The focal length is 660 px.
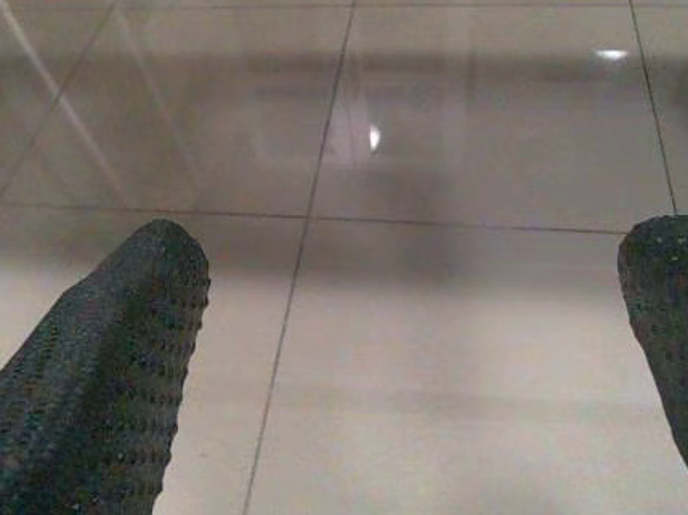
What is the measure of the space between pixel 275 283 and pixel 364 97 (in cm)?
38.4

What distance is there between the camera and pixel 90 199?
3.576 feet

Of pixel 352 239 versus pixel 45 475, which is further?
pixel 352 239

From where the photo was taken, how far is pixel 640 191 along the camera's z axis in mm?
959

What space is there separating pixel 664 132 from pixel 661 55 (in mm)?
179

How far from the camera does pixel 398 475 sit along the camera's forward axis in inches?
32.14

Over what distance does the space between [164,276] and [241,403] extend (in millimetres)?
832

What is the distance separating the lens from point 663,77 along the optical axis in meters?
1.066

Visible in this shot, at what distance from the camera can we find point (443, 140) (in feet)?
3.478

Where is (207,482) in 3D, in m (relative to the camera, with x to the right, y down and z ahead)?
(-0.169, 0.278, 0.842)

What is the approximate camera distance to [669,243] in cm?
8.9

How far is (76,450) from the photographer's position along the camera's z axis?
2.51 inches

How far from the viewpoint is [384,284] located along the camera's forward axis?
3.094ft

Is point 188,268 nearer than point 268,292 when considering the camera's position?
Yes

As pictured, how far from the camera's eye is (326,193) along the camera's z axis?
1.038m

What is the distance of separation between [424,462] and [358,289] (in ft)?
0.827

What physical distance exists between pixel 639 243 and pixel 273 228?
935mm

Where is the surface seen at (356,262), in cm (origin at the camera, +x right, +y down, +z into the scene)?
(1.9, 0.6, 96.7)

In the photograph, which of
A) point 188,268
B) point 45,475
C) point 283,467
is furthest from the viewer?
point 283,467

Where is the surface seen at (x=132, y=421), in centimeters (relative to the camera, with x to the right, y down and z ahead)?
(-2.3, 1.8, 7.5)

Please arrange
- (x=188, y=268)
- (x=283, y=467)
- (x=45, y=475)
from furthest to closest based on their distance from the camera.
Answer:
1. (x=283, y=467)
2. (x=188, y=268)
3. (x=45, y=475)

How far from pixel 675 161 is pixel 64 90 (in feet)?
3.574

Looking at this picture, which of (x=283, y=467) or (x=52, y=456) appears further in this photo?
(x=283, y=467)
